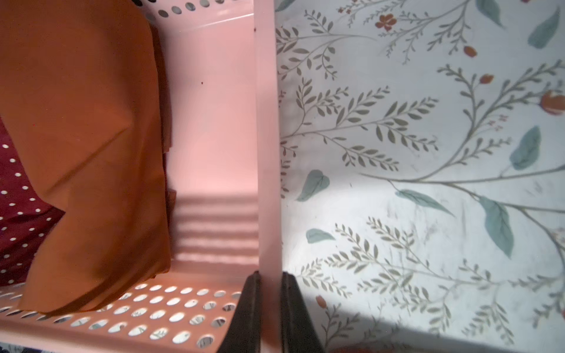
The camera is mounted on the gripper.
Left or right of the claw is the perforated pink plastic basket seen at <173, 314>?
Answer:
To grasp the perforated pink plastic basket seen at <173, 314>, the jaws have to slide left.
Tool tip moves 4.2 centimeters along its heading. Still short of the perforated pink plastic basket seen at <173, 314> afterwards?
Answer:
No
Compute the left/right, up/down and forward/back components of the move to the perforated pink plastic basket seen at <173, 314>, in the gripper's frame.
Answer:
The fingertips will meet the perforated pink plastic basket seen at <173, 314> after a gripper-frame move of 7.2 centimeters left, 5.5 centimeters down and 2.0 centimeters forward.
